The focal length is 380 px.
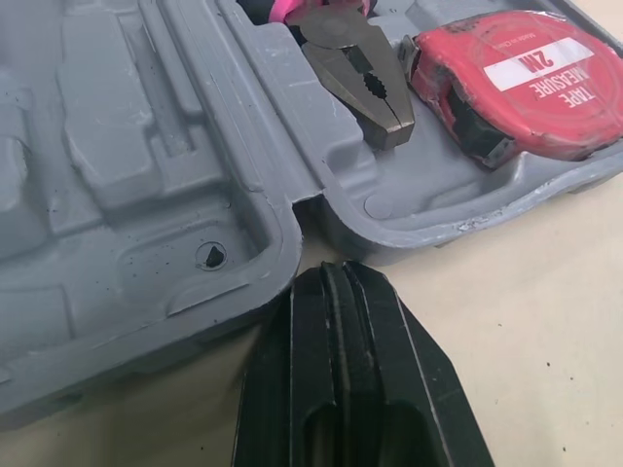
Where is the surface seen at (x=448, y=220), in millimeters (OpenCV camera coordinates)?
(31, -4, 89)

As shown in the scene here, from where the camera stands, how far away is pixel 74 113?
0.302 feet

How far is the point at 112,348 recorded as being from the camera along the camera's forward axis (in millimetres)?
67

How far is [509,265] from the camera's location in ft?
0.354

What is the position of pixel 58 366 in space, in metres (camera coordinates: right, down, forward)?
(-0.042, 0.021, 0.064)

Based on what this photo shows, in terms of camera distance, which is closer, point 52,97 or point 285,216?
point 285,216

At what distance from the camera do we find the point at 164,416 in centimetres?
8.4

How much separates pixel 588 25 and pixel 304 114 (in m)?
0.112

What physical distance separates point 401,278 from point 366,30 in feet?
0.254

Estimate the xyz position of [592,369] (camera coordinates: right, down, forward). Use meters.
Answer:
(0.070, 0.033, 0.097)

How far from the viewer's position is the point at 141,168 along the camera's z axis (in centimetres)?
8.8

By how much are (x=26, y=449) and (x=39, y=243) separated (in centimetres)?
4.3

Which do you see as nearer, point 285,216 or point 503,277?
point 285,216

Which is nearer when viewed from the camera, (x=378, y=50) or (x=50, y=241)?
(x=50, y=241)

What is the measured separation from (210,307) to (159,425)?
1.31 inches

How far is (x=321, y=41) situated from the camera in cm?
11.6

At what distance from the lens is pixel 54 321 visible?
8.2 centimetres

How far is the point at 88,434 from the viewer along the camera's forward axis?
0.269 feet

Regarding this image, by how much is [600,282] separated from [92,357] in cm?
12.6

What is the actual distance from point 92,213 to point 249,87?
1.93 inches

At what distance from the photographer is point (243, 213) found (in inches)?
3.58
